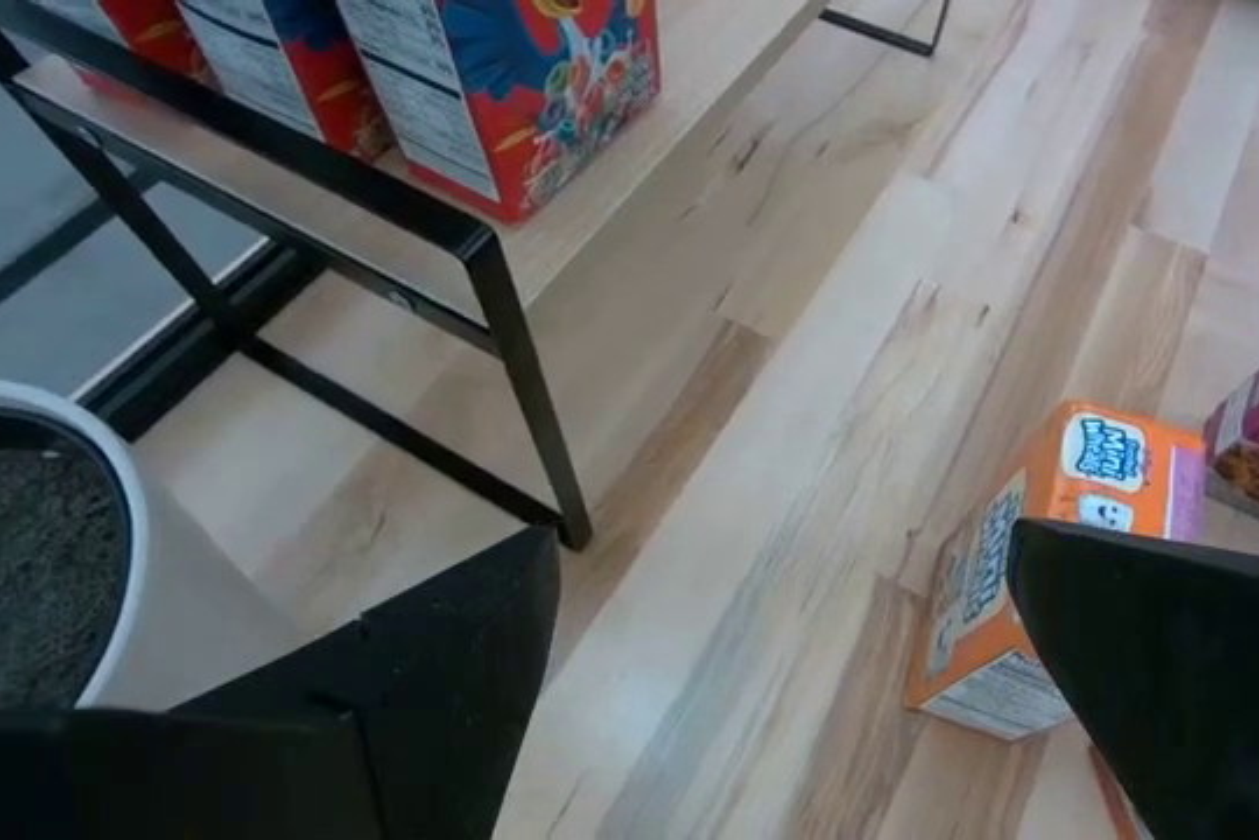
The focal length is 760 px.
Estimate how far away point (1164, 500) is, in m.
0.199
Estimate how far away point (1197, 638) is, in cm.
7.0
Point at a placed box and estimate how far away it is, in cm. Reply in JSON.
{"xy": [1108, 474], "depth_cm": 20.1}
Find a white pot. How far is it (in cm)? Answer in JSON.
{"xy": [201, 631], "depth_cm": 19.2}
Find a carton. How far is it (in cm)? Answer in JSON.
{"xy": [511, 80], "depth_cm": 18.4}
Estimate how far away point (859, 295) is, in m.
0.393
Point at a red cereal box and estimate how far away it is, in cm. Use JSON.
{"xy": [278, 47], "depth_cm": 18.3}
